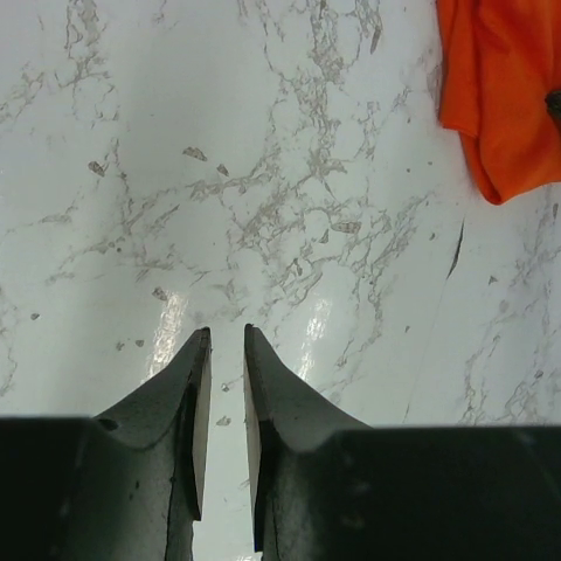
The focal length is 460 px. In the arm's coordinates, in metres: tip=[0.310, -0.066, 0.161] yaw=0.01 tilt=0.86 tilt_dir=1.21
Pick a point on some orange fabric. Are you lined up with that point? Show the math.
Orange fabric: pixel (511, 52)
Where the gripper would land if lowered straight down: (135, 291)
Error right in the image ≈ 0.290 m
Error up in the image ≈ 0.178 m
Image right, in the arm's axes = (cos(yaw), sin(yaw)) = (cos(0.01), sin(0.01)) = (1.000, 0.010)
Image up, in the arm's axes = (-sin(yaw), cos(yaw)) = (-0.010, 1.000)
Move = error right · image right + error up · image up = 0.290 · (1.000, 0.010) + 0.178 · (-0.010, 1.000) = (0.288, 0.181) m
Target = tip + move = (0.310, -0.066) + (0.288, 0.181) = (0.598, 0.115) m
Length of the move = √(0.288² + 0.181²) = 0.340 m
Lined up (within 0.02 m)? 0.340 ≥ 0.02, so no
